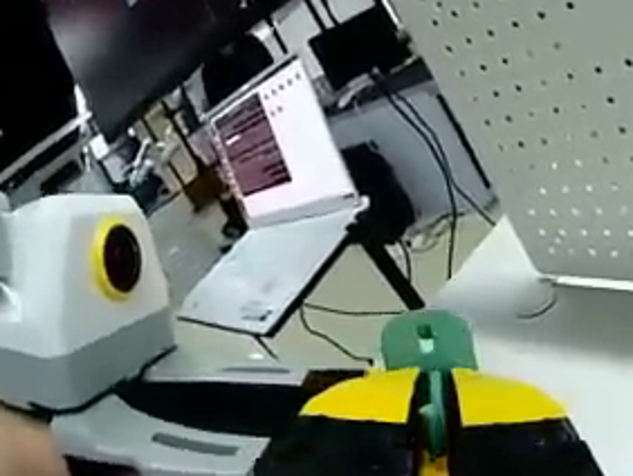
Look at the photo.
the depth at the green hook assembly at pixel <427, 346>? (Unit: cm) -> It's about 12.6 centimetres away.
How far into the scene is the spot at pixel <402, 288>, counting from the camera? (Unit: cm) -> The depth is 93.1 centimetres.
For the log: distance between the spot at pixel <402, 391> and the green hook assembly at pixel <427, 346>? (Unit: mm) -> Roughly 32 millimetres.
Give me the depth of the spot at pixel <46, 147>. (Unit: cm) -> Depth: 536.9 centimetres.
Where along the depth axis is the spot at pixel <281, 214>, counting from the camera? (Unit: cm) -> Around 85.5 centimetres.
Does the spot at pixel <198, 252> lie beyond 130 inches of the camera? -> yes
